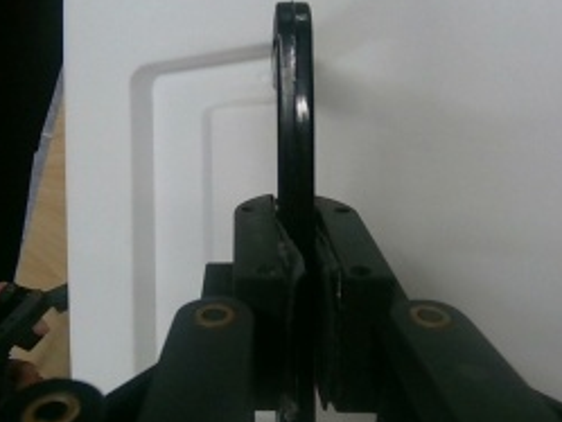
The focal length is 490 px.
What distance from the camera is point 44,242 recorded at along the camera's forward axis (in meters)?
0.498

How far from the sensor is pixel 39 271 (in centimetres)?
49.7

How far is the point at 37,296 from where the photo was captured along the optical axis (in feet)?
1.166

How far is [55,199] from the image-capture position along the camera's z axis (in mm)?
496

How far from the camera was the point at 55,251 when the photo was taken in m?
0.488

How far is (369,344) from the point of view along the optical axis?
80 mm
